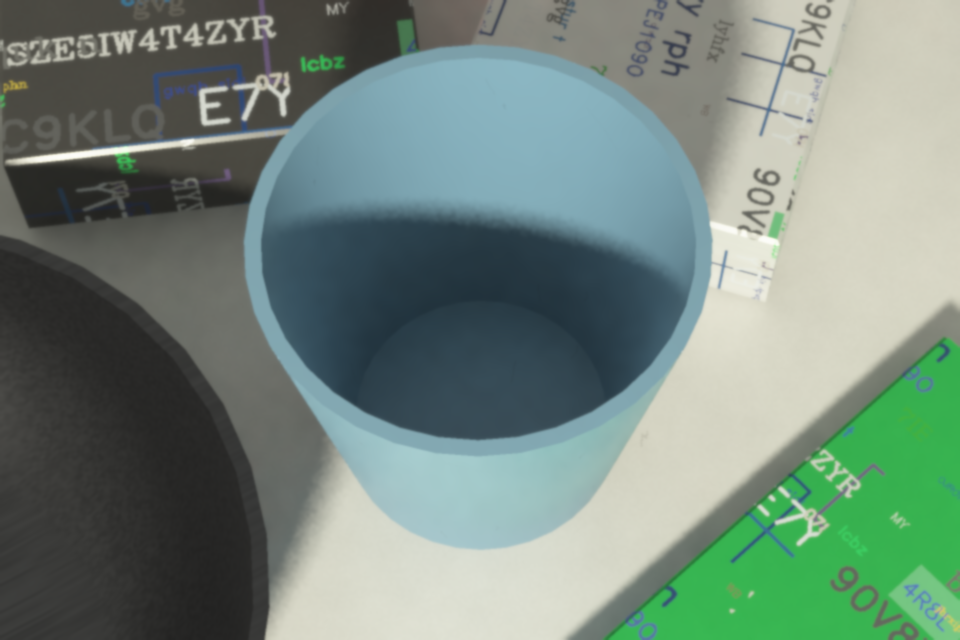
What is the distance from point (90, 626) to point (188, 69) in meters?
0.121

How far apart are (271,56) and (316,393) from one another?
0.383 feet

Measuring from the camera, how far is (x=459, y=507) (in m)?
0.398

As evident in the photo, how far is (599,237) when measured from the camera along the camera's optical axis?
42.2 cm

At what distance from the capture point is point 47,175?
45.0cm

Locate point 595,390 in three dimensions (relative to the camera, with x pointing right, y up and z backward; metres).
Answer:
(0.025, -0.015, -0.447)

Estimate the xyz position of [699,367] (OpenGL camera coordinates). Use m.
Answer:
(0.047, -0.010, -0.453)

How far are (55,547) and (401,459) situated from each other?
0.320ft

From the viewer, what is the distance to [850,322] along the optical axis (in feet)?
1.502

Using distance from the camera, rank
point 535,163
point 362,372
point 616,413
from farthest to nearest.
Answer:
1. point 362,372
2. point 535,163
3. point 616,413

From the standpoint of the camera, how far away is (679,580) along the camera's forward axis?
1.382ft

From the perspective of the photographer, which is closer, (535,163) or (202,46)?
(535,163)

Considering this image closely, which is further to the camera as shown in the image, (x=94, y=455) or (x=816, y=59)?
(x=816, y=59)

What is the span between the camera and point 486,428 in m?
0.443

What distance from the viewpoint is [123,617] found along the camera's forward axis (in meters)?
0.420

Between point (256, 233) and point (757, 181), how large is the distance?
11.9 cm

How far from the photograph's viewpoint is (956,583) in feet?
1.380
